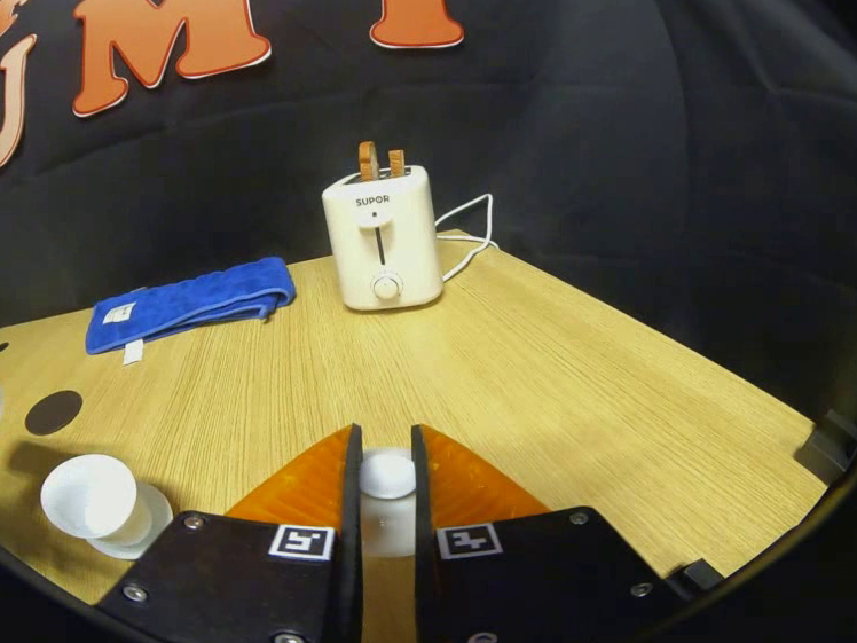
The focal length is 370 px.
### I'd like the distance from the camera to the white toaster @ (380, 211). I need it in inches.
15.6in.

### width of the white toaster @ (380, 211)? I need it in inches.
4.8in.

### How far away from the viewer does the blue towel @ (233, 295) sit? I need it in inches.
19.8in.

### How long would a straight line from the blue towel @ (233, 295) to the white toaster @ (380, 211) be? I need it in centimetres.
26.3cm.

